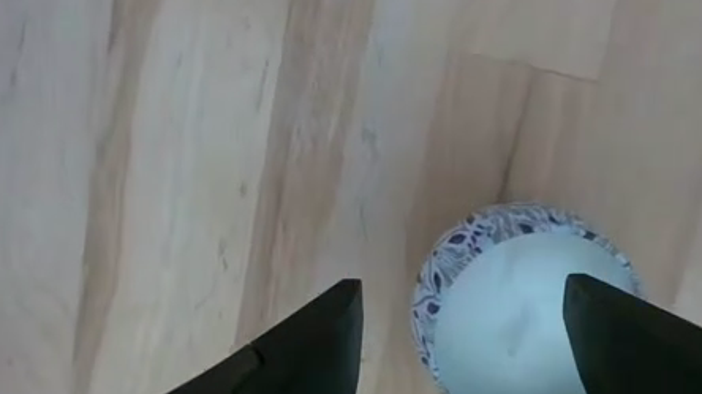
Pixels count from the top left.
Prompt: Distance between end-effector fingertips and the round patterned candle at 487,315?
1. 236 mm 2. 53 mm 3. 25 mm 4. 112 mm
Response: 3

